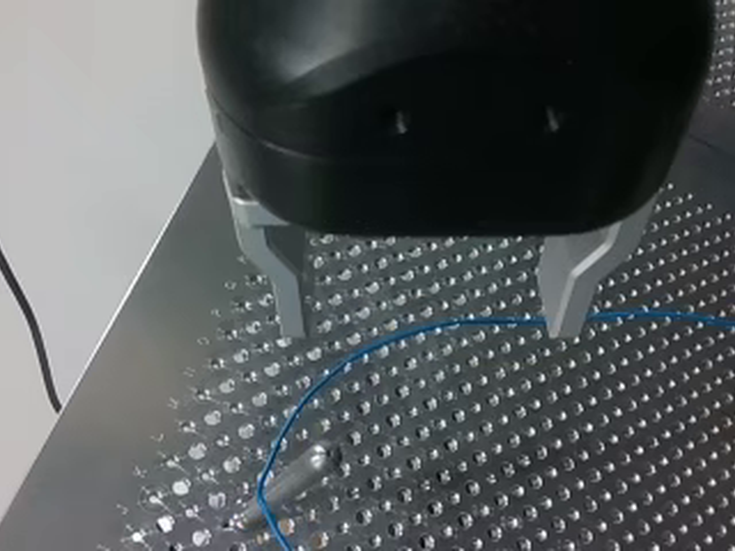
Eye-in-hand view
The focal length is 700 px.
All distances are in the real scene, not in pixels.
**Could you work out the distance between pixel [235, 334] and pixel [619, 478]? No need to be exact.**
0.27 meters

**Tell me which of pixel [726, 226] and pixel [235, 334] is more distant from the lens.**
pixel [726, 226]

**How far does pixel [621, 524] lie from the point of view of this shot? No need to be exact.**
0.44 meters

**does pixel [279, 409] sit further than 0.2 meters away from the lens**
yes

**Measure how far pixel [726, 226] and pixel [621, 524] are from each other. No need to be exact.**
0.29 meters

